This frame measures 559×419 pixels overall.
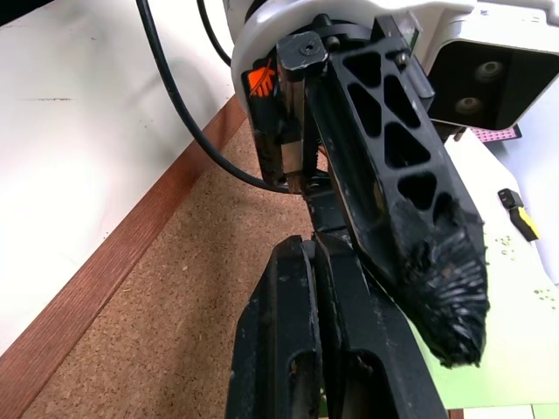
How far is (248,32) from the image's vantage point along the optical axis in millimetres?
109

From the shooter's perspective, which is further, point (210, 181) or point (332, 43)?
point (210, 181)

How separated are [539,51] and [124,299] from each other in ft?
0.562

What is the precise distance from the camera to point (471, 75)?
0.109 m

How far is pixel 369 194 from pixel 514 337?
9.4 centimetres

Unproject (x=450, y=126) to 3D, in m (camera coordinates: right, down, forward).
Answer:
(0.067, -0.032, 0.129)

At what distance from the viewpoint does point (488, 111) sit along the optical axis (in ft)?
0.386

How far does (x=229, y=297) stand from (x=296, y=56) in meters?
0.129

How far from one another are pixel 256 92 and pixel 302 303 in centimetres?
7.4

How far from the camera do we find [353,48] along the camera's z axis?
95 millimetres

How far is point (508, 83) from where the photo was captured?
0.107 meters

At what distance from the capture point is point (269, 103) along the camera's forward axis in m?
0.113

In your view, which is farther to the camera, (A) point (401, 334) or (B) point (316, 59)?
(B) point (316, 59)

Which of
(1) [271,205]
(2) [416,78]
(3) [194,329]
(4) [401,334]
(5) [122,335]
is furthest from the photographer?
(1) [271,205]

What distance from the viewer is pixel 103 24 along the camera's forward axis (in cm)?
23.2

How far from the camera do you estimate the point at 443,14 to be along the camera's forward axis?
10.4 centimetres

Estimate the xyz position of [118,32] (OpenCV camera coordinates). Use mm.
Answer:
(-108, -123, 236)

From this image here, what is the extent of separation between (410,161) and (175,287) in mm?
126

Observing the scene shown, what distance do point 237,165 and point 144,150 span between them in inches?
2.33

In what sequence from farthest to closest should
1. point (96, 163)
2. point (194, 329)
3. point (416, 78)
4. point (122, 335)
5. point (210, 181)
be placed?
point (210, 181) > point (96, 163) > point (194, 329) > point (122, 335) > point (416, 78)

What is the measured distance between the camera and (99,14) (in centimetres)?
23.3

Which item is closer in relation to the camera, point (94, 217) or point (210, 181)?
point (94, 217)

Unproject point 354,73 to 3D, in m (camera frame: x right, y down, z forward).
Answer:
(0.021, -0.036, 0.091)
